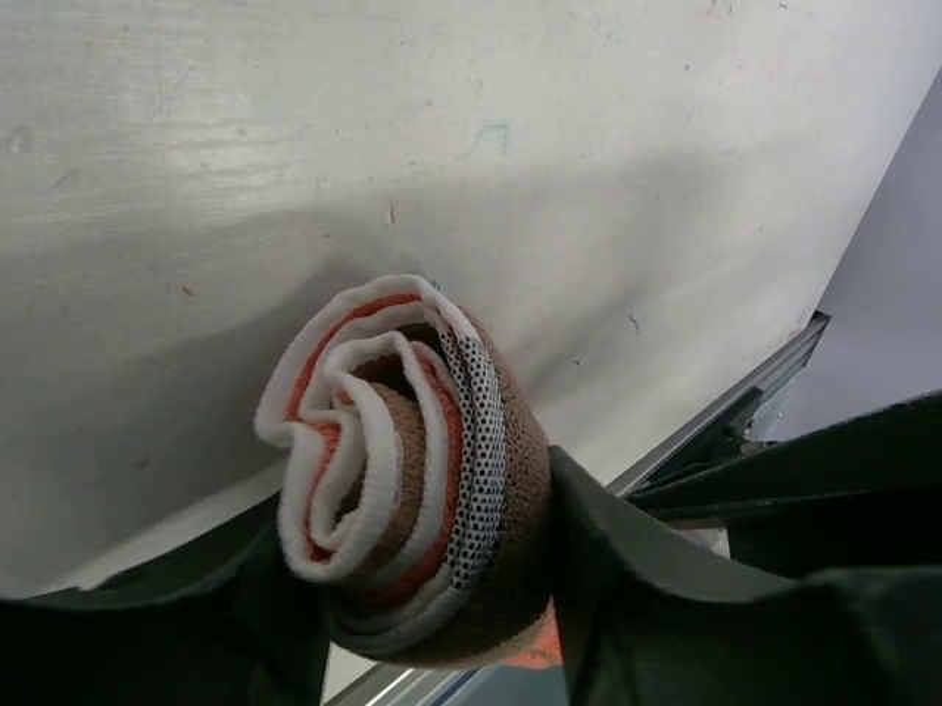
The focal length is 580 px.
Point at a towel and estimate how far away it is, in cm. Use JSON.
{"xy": [414, 511], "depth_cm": 9.3}
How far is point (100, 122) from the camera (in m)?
0.09
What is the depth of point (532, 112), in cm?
15.4
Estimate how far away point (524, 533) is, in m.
0.11
